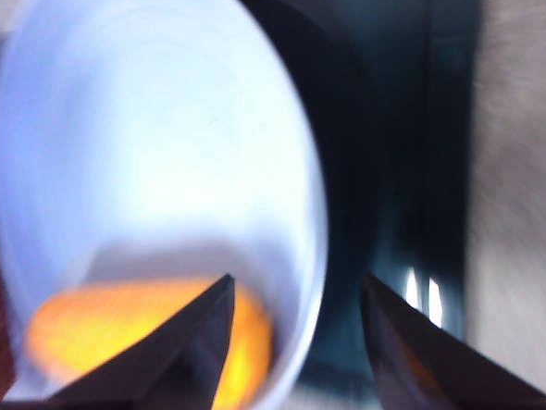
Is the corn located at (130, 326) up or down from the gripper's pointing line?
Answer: down
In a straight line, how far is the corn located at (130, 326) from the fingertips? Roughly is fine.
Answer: approximately 7 centimetres
